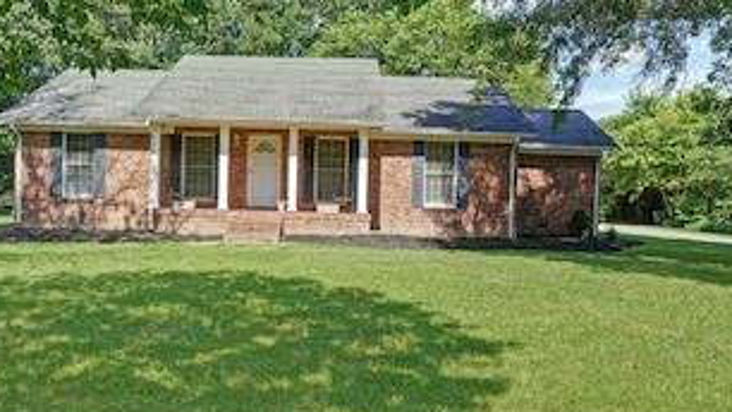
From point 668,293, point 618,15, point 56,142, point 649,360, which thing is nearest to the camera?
point 649,360

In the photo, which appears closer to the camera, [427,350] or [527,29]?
[427,350]

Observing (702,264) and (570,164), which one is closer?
(702,264)

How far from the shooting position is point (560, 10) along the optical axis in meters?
12.9

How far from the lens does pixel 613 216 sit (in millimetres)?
36603

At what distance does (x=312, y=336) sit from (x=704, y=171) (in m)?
31.0

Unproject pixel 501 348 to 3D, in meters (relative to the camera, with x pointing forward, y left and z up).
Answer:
(6.36, -1.25, -1.34)

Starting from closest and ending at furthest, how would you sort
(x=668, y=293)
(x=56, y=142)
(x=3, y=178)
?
1. (x=668, y=293)
2. (x=56, y=142)
3. (x=3, y=178)

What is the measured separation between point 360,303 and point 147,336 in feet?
9.34

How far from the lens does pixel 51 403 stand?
449 cm

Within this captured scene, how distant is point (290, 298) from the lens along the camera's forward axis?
8554mm

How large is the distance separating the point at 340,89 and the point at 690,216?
22798mm

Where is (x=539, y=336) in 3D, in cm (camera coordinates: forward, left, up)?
(685, -172, -132)

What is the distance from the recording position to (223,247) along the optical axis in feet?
46.6

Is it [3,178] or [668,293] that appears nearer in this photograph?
[668,293]

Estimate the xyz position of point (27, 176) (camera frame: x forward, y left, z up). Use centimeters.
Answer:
(1734, 895, 78)

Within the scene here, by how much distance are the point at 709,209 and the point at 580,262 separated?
23.5m

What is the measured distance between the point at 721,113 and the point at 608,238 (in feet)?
15.1

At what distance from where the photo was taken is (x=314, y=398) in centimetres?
481

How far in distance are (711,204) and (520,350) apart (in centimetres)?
3117

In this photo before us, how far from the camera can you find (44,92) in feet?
61.8

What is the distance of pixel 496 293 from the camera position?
928 cm

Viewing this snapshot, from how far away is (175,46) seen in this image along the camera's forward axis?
32.1 meters
